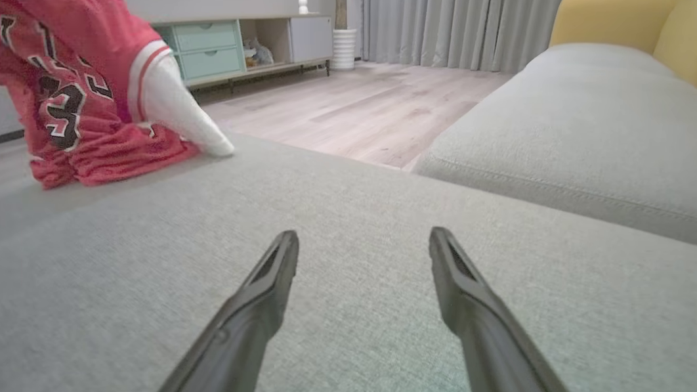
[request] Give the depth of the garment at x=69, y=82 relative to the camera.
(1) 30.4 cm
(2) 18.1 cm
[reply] 1
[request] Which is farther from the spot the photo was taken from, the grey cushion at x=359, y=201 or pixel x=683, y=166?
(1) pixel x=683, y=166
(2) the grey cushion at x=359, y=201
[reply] 1
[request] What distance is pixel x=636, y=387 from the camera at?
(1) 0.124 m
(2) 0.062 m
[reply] 1
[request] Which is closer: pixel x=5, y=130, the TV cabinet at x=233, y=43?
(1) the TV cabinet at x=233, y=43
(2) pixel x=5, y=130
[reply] 2
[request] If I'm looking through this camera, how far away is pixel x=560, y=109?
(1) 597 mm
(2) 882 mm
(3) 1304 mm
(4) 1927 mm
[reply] 1
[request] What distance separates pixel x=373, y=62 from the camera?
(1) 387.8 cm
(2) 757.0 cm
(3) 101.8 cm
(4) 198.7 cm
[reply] 1
